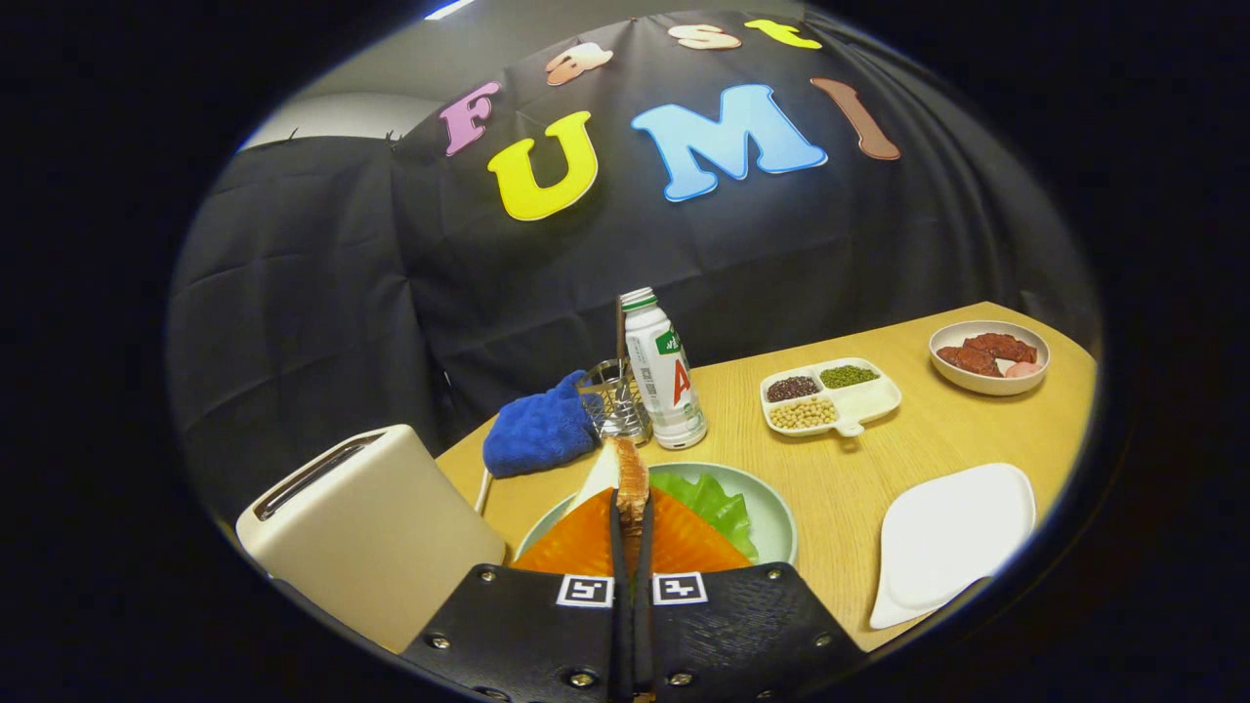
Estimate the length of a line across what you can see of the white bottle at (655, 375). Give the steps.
Physical span ≈ 5.9 cm
Edges: (637, 381), (687, 365)
Apparent span = √((687 - 637)² + (381 - 365)²) = 52 px
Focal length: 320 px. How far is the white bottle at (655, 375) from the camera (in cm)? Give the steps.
Distance from the camera = focal length · physical span / apparent span = 320 · 5.9 / 52 = 36.3 cm
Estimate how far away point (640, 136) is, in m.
0.524
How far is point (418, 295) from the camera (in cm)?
88.8
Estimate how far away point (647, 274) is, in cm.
63.6
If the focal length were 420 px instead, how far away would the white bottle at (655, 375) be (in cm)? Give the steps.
Distance from the camera = focal length · physical span / apparent span = 420 · 5.9 / 52 = 47.7 cm
